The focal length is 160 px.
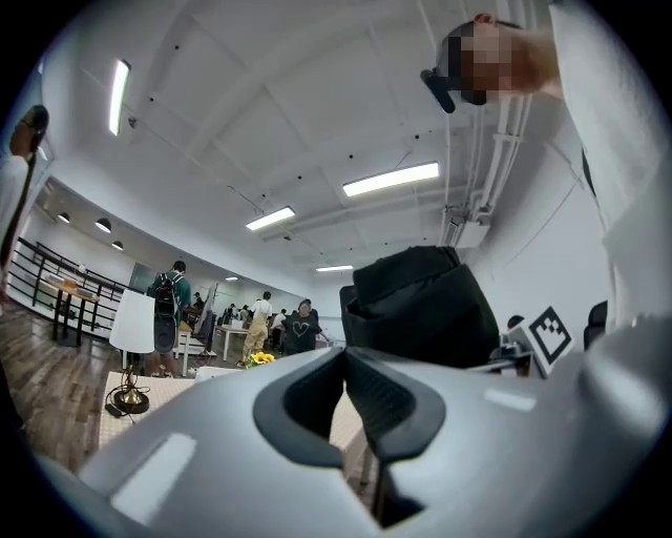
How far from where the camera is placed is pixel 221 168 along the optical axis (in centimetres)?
231.6

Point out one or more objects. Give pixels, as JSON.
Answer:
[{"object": "jacket", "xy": [420, 306]}]

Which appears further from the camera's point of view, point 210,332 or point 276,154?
point 210,332

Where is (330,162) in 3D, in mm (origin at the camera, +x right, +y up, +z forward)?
(-132, 1729, 2294)

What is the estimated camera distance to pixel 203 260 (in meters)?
2.79

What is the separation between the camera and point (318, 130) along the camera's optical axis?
1819 mm

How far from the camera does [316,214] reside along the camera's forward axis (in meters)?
3.54

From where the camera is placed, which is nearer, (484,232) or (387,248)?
(484,232)

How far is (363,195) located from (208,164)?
3.10 meters

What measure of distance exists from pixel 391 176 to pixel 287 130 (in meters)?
1.66

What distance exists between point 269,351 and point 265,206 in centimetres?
421.0

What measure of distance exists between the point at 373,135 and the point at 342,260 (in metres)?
3.73

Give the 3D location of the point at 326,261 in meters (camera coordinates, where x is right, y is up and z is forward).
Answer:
(-0.404, 0.240, 5.167)

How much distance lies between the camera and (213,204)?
297.9cm

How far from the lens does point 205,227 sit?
111.65 inches

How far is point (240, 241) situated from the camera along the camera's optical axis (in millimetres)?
3675

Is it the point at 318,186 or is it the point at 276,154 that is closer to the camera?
the point at 276,154

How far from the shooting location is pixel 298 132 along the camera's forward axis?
1.85 metres
